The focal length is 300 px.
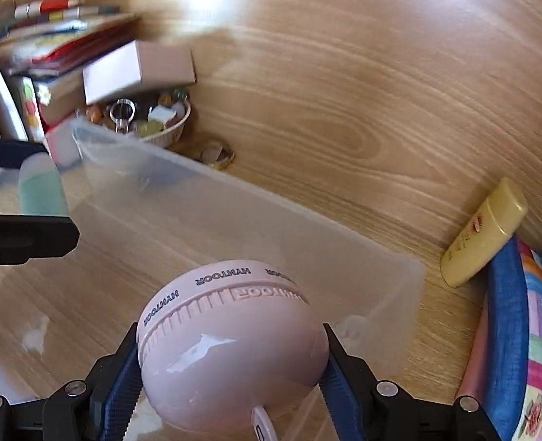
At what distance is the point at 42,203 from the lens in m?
0.107

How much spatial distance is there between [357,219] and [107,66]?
249 mm

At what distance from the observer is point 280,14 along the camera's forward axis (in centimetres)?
19.3

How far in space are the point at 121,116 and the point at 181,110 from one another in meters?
0.051

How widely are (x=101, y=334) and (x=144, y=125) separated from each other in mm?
160

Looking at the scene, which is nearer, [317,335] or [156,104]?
[317,335]

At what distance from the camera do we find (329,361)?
0.288 feet

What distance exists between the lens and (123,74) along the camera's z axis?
0.616ft

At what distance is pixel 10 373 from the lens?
117 millimetres

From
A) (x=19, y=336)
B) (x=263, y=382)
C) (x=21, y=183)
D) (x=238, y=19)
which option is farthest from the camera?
(x=238, y=19)

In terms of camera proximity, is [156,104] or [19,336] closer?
[19,336]

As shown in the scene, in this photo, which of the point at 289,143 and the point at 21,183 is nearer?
the point at 21,183

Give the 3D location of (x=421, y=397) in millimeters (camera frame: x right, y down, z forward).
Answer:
(108, 114, 160)

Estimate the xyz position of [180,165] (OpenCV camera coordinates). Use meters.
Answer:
(-0.050, -0.031, 0.160)

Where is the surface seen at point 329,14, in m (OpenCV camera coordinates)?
(0.049, -0.152, 0.181)

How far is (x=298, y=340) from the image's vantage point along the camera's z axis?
78 millimetres

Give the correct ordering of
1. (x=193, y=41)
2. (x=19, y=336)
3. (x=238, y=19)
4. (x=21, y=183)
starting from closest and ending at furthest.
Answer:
(x=21, y=183) → (x=19, y=336) → (x=238, y=19) → (x=193, y=41)

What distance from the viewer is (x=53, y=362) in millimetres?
132

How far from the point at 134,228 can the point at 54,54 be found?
159mm

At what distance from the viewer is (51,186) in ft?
0.380

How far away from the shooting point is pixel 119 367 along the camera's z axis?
0.242 ft

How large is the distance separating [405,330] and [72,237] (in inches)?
5.52

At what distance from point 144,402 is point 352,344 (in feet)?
0.411
